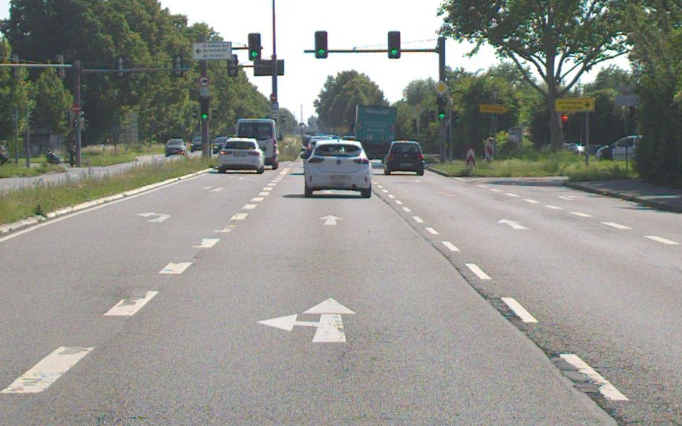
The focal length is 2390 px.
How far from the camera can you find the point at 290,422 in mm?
13128

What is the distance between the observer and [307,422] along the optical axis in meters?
13.1

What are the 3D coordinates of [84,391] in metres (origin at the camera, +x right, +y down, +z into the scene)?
(-1.56, 1.08, 14.61)

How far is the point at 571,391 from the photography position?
14765 mm

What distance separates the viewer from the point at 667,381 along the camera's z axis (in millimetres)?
15424

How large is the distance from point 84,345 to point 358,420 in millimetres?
4716

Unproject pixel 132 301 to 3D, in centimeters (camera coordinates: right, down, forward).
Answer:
(-188, 79, 2164)

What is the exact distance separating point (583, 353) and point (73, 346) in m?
3.69

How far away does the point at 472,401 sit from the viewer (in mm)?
14208

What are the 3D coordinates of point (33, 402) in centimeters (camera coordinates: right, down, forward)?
(-179, 110, 1404)

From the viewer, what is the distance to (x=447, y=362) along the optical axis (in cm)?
1659

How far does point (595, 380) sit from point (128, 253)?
14.3 meters

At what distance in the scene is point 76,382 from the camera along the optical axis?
15079 mm

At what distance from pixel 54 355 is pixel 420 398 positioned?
3.48 m

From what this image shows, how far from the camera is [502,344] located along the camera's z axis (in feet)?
58.5

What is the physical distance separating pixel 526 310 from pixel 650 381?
18.8 feet

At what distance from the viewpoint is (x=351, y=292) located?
75.0ft
